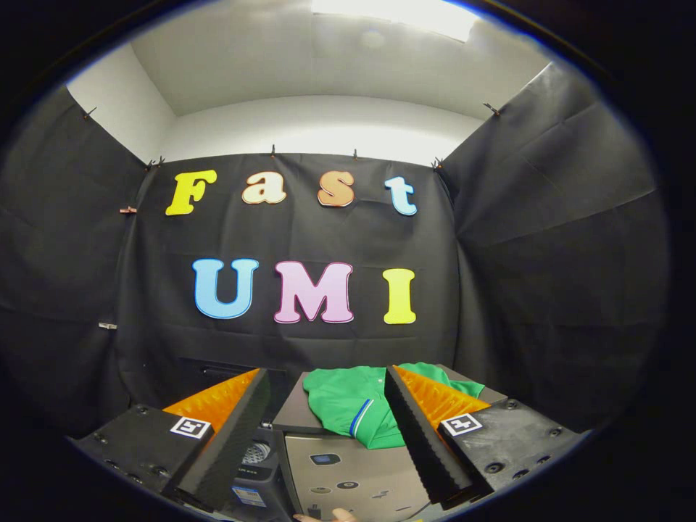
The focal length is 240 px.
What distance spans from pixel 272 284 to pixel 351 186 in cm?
70.5

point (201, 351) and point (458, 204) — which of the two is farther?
point (458, 204)

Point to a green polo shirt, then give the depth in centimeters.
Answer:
(351, 406), 30.4 centimeters

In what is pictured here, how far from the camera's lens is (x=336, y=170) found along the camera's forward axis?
48.40 inches

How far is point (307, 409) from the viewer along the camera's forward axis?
30.7 centimetres

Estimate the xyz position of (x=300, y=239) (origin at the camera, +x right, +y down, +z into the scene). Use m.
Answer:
(-0.218, -0.115, 1.078)

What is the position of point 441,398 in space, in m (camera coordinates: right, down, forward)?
(0.052, 0.083, 0.100)

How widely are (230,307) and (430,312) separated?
0.916 m

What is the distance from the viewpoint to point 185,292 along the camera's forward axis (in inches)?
34.66

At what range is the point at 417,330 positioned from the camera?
1037 millimetres

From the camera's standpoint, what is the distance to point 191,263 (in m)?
0.925

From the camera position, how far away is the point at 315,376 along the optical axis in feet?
1.511

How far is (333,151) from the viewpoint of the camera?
129.9 cm

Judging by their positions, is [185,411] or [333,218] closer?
[185,411]

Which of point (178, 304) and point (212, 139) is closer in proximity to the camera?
point (178, 304)

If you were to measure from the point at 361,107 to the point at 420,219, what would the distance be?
1188mm

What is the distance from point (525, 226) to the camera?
0.690 meters

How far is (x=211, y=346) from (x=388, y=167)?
140.9cm
